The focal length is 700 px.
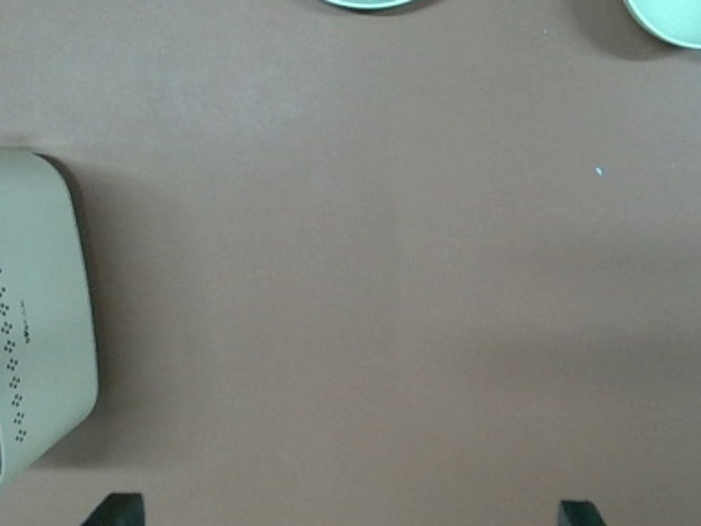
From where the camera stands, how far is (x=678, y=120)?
0.574 meters

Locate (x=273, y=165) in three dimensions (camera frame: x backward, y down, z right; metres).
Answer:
(-0.609, -0.083, -0.065)

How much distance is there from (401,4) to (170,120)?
21.8 centimetres

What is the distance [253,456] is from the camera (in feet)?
2.135

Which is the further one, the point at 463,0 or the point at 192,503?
the point at 192,503

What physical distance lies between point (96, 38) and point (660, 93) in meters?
0.476

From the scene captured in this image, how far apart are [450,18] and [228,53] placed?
18.8 cm

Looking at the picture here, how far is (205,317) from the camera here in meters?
0.634

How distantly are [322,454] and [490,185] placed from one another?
0.943ft

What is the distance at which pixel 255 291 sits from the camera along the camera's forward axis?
2.056 ft

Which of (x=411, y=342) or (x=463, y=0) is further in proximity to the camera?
(x=411, y=342)

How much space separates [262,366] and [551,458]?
0.907 ft

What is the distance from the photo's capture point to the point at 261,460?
0.650 metres

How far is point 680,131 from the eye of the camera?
22.64 inches

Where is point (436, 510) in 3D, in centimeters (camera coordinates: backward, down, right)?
(-64.3, 23.0, 8.0)

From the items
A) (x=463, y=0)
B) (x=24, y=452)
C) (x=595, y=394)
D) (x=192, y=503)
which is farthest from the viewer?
(x=192, y=503)

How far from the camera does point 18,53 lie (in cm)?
61.3

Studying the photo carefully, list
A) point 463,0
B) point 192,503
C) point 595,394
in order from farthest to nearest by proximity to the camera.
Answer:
point 192,503 > point 595,394 > point 463,0

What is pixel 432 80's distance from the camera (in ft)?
1.925

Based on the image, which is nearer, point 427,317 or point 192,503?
point 427,317

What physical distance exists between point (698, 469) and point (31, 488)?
62.1cm

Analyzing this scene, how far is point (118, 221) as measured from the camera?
62.8 centimetres

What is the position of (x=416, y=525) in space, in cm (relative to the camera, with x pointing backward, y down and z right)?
(-64.7, 24.5, 6.2)
